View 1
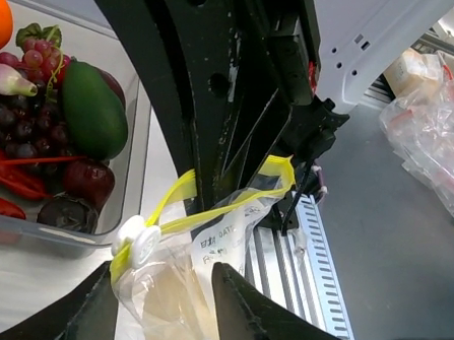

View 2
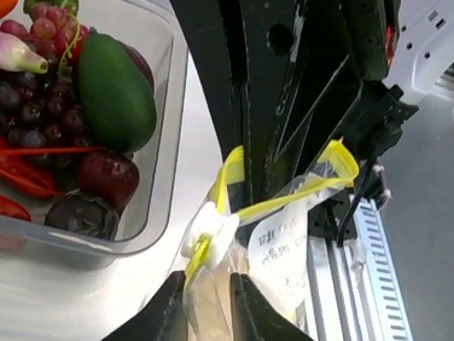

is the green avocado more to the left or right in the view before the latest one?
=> Left.
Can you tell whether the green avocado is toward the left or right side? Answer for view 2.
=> Left.
